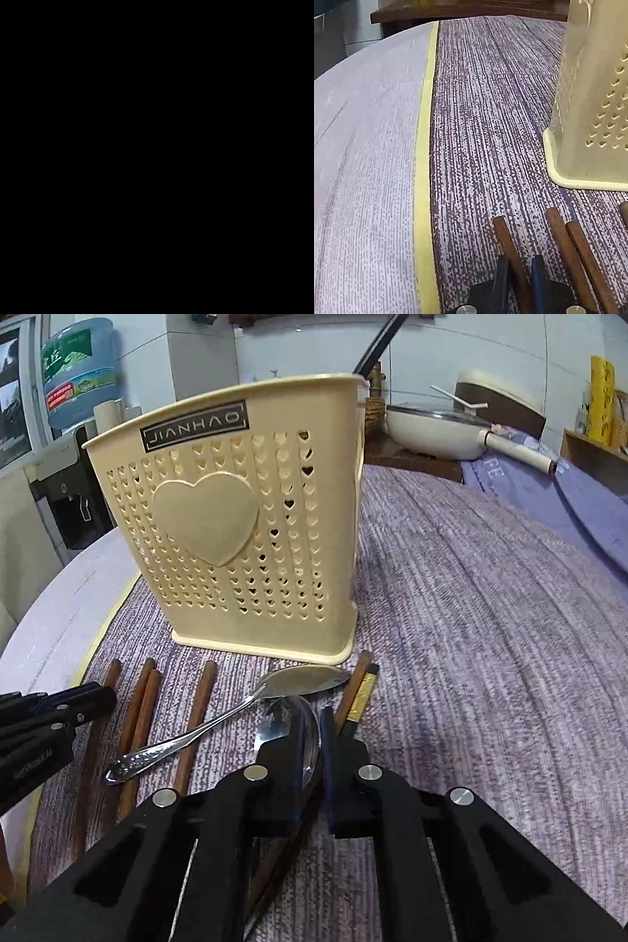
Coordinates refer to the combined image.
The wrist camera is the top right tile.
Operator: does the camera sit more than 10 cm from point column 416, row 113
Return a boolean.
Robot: true
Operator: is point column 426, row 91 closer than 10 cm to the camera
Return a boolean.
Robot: false
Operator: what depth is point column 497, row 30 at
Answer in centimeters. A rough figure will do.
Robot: 40 cm
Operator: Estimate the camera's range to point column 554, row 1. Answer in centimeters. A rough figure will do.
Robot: 73 cm
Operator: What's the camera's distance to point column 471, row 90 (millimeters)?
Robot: 246 mm
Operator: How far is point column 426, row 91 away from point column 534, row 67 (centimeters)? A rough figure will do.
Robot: 13 cm
